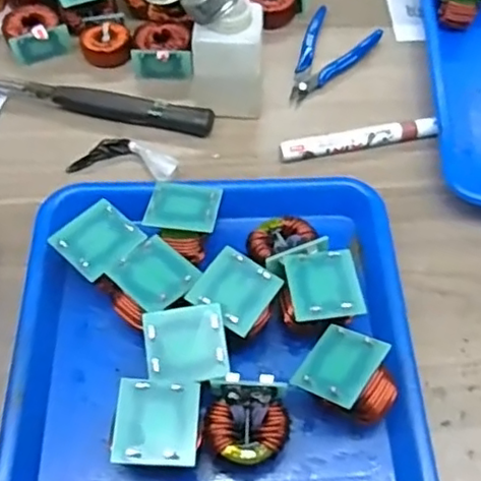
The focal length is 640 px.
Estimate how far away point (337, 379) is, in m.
0.36
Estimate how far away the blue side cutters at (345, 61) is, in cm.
57.9
